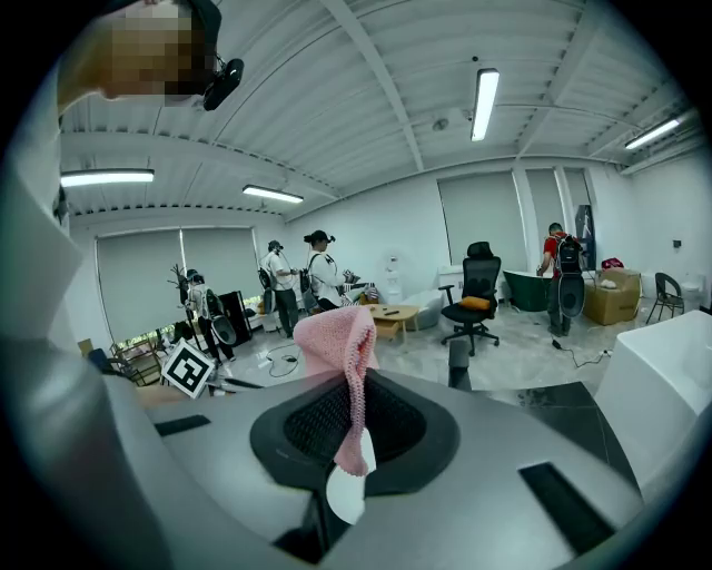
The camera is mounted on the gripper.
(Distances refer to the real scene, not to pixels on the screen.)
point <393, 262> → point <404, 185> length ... 5ft
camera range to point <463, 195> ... 9ft
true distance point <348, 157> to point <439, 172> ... 6ft
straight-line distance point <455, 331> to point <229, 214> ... 16ft
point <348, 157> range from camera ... 8ft
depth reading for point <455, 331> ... 7ft
